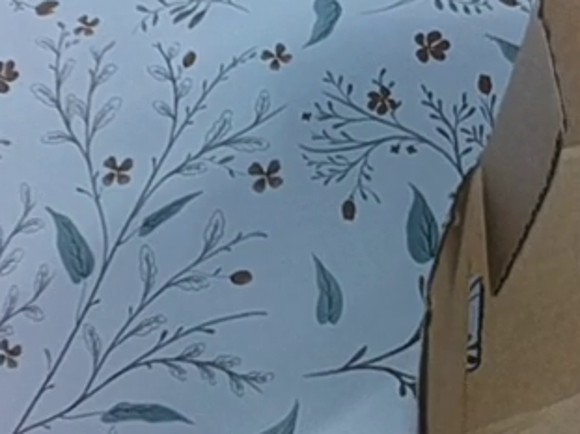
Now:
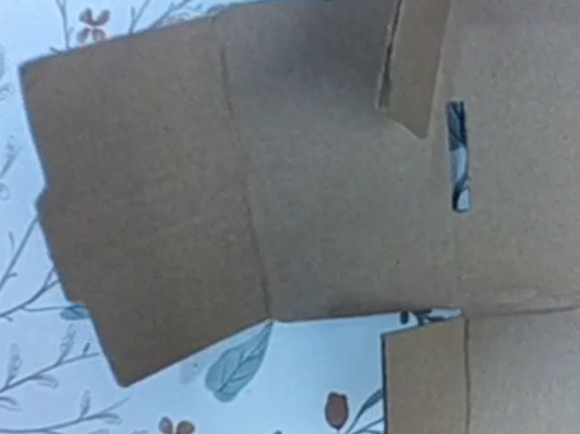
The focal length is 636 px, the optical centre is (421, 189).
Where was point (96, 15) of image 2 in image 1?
[119, 163]
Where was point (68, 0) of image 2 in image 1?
[91, 147]
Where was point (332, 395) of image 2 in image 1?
out of view
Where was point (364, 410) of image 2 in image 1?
out of view
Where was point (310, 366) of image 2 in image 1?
out of view
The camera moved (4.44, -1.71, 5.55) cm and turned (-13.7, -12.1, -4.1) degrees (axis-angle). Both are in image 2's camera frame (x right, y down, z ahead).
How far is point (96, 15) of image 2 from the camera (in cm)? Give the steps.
Match in image 1: (119, 163)
Lens distortion: too large to triangulate
Depth by eye ≈ 19.4 cm
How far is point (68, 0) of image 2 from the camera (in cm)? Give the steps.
Match in image 1: (91, 147)
Lens distortion: too large to triangulate
Depth by eye ≈ 19.6 cm
